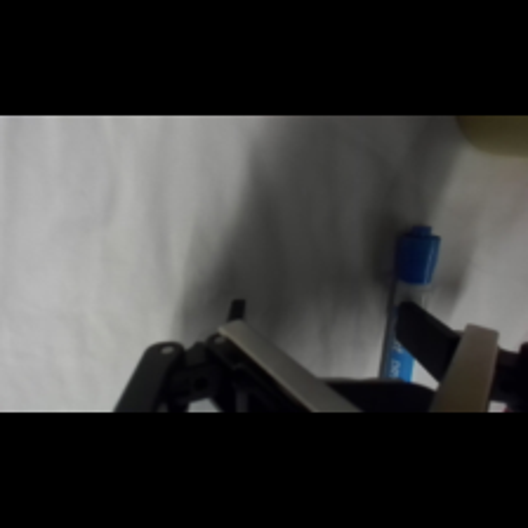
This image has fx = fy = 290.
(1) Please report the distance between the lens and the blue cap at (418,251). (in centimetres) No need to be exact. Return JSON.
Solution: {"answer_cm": 15}
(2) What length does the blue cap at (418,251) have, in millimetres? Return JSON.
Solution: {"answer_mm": 30}
